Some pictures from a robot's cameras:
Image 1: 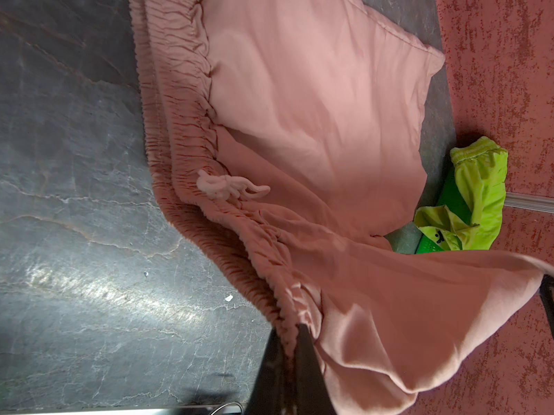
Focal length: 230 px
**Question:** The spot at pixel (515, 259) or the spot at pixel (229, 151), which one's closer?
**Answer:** spot at pixel (229, 151)

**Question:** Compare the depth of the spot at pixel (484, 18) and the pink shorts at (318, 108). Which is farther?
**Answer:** spot at pixel (484, 18)

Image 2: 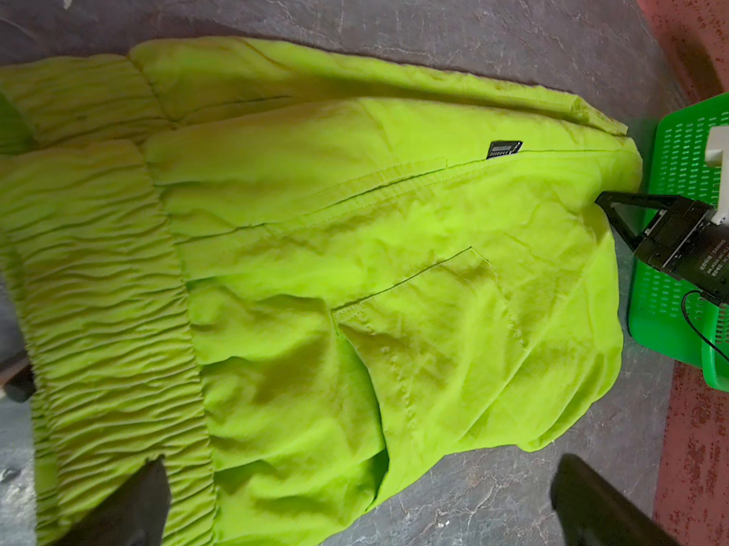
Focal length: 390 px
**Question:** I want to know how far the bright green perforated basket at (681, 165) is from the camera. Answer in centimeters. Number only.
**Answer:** 51

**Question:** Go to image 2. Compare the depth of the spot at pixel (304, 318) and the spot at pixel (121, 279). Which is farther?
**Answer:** spot at pixel (304, 318)

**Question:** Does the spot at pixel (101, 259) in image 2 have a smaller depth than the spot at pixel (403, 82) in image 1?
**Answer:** yes

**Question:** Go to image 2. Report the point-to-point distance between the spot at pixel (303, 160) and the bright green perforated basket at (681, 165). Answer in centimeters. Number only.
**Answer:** 55

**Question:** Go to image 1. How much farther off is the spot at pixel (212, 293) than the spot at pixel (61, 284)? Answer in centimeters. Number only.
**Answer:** 8

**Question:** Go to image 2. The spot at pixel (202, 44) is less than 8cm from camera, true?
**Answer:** no

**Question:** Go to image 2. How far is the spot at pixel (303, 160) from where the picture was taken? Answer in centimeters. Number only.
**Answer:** 19

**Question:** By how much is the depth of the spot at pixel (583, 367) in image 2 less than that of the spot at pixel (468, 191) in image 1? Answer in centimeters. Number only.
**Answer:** 15

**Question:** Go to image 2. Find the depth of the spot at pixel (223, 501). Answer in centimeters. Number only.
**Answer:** 16

